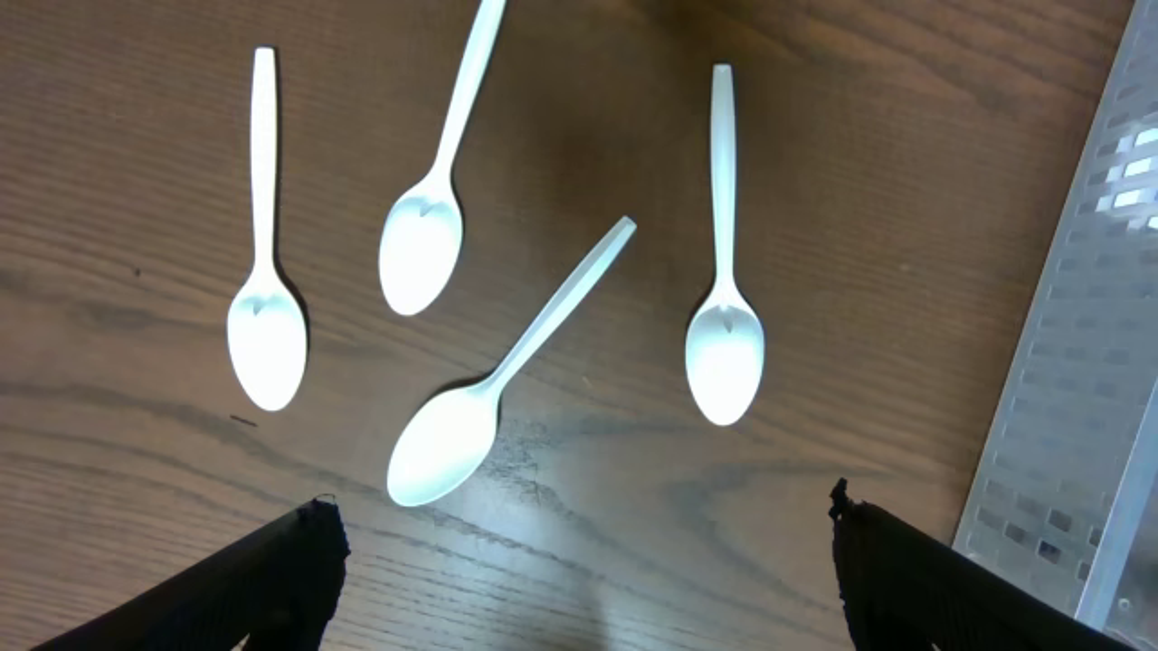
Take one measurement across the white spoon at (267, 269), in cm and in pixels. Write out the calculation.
True span: about 17.1 cm
Edge pixels: (267, 47), (267, 409)
Span in the image = 409 - 47 = 362 px
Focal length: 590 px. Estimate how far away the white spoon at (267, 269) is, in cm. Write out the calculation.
Distance from the camera = focal length * true span / span in the image = 590 * 17.1 / 362 = 27.9 cm
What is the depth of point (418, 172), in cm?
27.7
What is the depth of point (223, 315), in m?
0.28
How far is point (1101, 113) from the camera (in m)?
0.28
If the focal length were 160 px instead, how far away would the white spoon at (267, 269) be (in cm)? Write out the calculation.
Distance from the camera = focal length * true span / span in the image = 160 * 17.1 / 362 = 7.6 cm
